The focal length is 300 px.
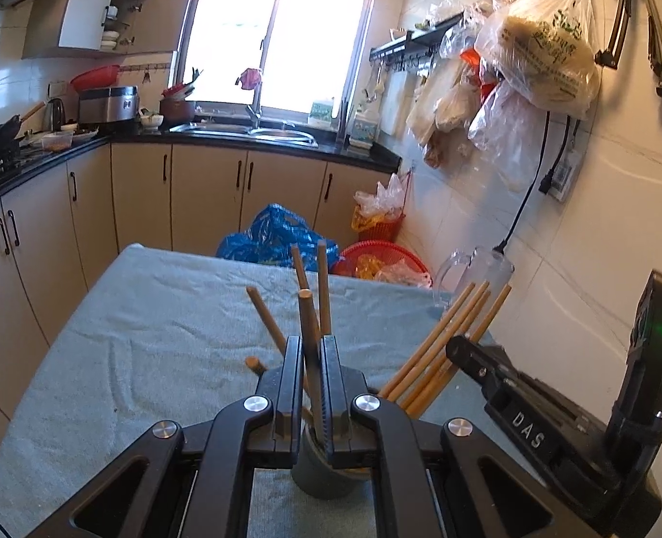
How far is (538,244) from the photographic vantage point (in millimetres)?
543

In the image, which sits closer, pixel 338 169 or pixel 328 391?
pixel 328 391

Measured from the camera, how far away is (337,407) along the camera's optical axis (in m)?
0.079

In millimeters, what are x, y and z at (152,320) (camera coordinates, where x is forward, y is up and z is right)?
(347, -70, -241)

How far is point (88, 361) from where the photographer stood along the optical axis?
0.255 m

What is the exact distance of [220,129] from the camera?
134.6cm

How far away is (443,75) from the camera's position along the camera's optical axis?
2.698 ft

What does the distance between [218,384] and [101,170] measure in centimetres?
135.0

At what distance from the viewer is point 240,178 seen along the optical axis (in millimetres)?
1279

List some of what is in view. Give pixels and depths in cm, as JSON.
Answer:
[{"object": "grey holder cup", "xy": [322, 478], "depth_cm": 19.3}]

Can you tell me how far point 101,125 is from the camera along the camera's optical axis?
984 millimetres

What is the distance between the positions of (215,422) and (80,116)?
5.466 ft

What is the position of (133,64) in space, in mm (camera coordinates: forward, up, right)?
(1222, 1304, -1215)

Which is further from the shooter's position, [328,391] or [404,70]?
[404,70]

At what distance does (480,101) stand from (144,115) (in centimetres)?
156.4

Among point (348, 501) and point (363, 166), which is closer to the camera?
point (348, 501)

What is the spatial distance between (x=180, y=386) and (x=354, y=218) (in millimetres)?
1056

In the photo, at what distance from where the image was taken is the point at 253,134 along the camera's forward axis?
1332 mm
